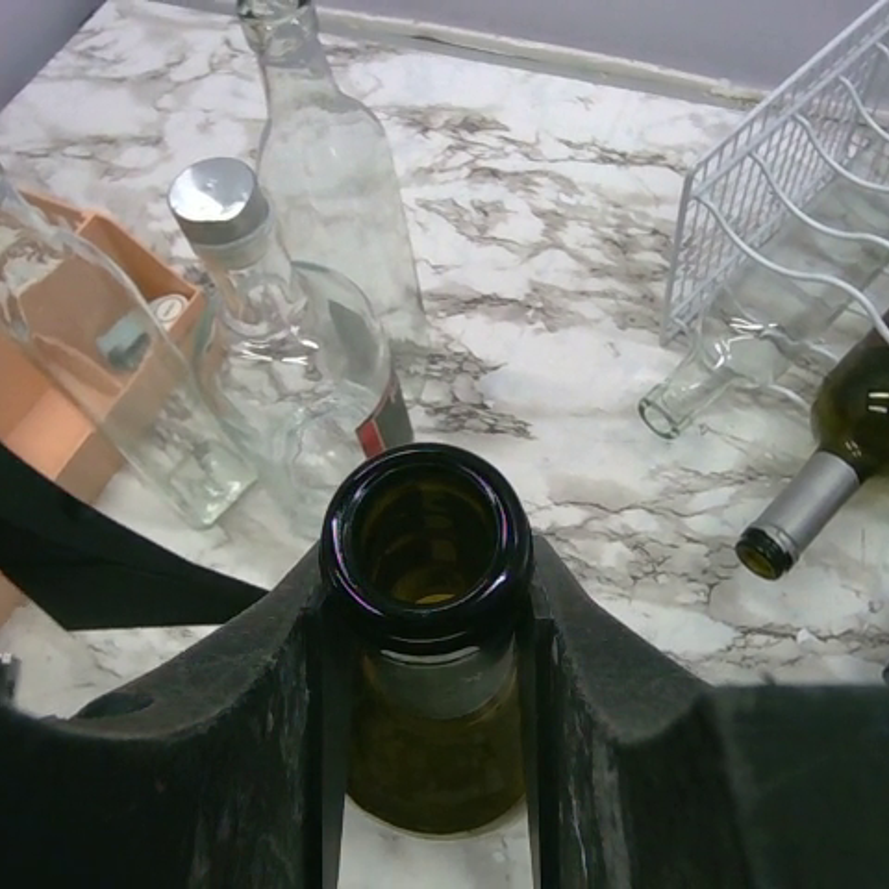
Hey, the place where the silver cap @ x=219, y=204 is: how would the short bottle @ x=295, y=362 have to move to get there, in the camera's left/right, up/down and forward/back? Answer: 1.2 centimetres left / 4.9 centimetres up / 6.9 centimetres back
Can you tell me if the silver cap @ x=219, y=204 is narrow enough for a gripper that opens to 2 centimetres? True or false? Answer: false
